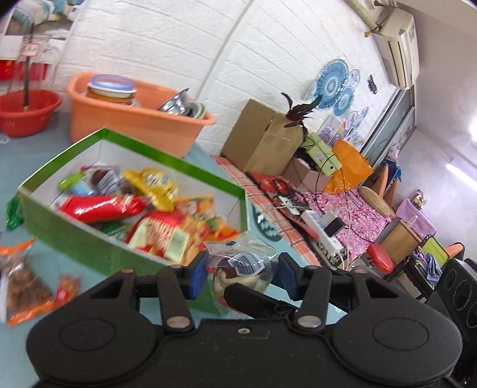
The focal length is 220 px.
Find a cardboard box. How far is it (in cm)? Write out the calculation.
Pixel: (262, 140)
Opposite edges: (247, 172), (279, 112)
Size in pixels = sqrt((279 - 247)^2 + (172 - 112)^2) = 68 px
Actual size: about 24.7 cm
Depth = focal length * actual size / size in pixels = 220 * 24.7 / 68 = 79.9 cm
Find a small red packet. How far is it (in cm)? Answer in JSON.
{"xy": [67, 291], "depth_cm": 14.4}
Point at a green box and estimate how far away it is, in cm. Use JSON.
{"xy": [74, 242], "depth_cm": 17.2}
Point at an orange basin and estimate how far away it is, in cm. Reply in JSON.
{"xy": [134, 119], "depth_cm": 32.4}
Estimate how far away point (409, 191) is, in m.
2.73
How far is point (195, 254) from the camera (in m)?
0.23
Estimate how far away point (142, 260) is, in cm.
18.2
